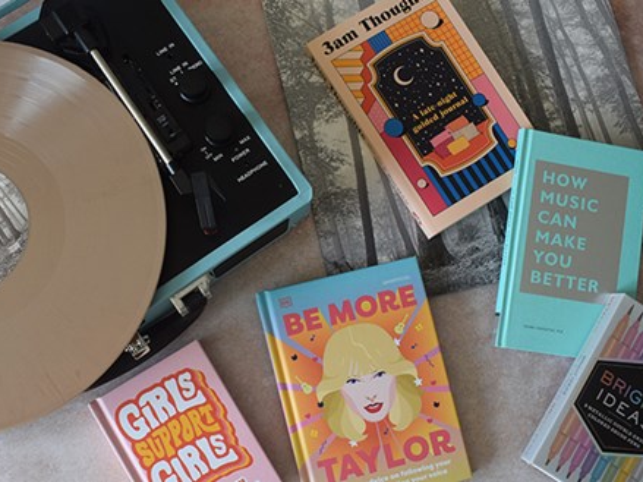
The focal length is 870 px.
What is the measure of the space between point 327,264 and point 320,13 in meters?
0.32

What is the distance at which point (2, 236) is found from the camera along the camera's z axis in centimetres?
84

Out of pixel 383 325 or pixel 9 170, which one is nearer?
pixel 9 170

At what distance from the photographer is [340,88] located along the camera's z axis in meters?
1.07

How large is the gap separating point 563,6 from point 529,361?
0.45m

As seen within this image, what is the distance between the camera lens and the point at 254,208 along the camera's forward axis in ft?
3.02

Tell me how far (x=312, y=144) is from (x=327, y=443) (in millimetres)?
360

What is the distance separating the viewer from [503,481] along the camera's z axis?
102 cm

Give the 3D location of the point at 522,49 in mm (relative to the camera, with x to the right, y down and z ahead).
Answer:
(252, -242, 1111)

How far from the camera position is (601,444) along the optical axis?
0.99 meters

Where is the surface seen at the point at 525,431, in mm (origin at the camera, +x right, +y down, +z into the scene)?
(238, 223, 1035)

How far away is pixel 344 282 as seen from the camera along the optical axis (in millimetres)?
1032

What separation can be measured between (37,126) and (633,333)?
27.3 inches

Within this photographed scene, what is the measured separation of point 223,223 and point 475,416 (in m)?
0.38

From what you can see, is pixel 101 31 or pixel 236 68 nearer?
pixel 101 31

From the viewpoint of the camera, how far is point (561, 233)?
103 centimetres

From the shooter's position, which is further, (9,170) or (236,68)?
(236,68)

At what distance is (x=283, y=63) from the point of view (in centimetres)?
109

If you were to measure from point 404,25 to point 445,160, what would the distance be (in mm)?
181

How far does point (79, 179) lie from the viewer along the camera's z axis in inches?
33.3

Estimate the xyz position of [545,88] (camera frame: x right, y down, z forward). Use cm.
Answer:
(28, -19, 110)
